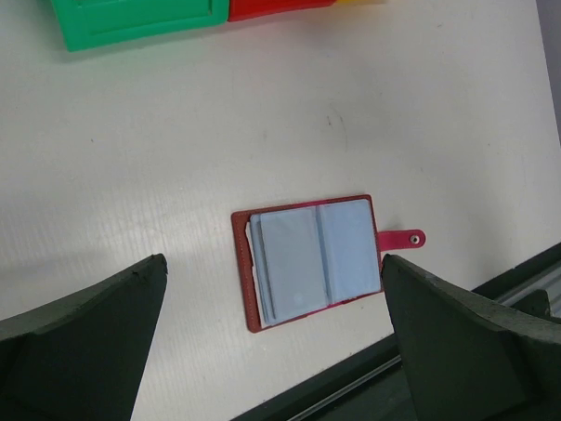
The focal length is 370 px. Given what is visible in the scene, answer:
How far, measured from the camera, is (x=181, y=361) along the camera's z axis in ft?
0.89

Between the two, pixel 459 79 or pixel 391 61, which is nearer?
pixel 391 61

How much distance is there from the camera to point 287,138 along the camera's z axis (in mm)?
338

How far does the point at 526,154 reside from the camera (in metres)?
0.56

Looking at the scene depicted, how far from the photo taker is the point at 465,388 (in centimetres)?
8.3

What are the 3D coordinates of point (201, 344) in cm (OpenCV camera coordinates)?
(-6.2, 10.5, 28.1)

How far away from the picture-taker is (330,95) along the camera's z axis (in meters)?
0.37

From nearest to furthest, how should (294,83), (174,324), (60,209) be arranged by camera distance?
(60,209)
(174,324)
(294,83)

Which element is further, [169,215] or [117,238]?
[169,215]

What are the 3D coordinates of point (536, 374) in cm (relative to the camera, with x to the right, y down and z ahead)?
(4.3, 2.8, 6.1)

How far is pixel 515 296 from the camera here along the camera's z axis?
51.9 centimetres

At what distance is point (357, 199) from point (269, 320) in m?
0.15

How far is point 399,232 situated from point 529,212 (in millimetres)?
304

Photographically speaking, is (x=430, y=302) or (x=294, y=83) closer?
(x=430, y=302)

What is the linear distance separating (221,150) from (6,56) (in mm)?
153

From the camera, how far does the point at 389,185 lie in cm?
40.3

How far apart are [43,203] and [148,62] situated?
12.9 cm

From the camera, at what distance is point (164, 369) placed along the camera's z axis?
26.6 cm

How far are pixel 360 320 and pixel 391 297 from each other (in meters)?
0.25

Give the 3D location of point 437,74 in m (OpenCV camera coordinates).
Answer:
(0.196, -0.170, 0.461)

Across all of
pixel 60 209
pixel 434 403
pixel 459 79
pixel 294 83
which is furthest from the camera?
pixel 459 79

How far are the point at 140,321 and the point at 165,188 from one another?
0.564 ft

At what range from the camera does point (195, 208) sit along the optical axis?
0.29 metres
